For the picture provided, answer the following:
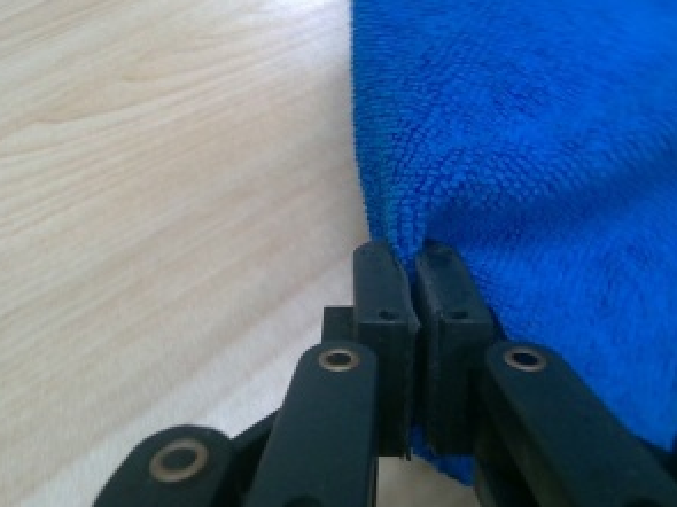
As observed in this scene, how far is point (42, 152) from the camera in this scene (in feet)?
0.518

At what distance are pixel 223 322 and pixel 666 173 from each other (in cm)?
12.0

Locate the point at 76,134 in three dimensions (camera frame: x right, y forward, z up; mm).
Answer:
(-84, 161, 38)

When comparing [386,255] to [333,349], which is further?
[386,255]

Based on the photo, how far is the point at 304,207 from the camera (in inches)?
5.68

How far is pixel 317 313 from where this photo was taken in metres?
0.129

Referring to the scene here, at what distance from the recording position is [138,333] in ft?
0.423

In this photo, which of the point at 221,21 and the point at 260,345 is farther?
the point at 221,21

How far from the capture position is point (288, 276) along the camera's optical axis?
0.135 m

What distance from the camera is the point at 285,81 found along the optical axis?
6.62 inches

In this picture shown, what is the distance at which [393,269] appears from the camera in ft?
0.313

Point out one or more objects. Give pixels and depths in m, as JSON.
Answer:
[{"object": "cloth", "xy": [600, 138], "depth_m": 0.117}]

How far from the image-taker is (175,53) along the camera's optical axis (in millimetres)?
176

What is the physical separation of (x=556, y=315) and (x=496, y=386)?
0.155 feet

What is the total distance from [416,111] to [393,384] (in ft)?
0.220

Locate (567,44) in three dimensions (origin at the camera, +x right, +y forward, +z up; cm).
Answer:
(7.1, 15.0, 6.4)

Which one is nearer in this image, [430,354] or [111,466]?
[430,354]

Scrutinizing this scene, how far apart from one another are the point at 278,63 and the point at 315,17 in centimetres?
2.7
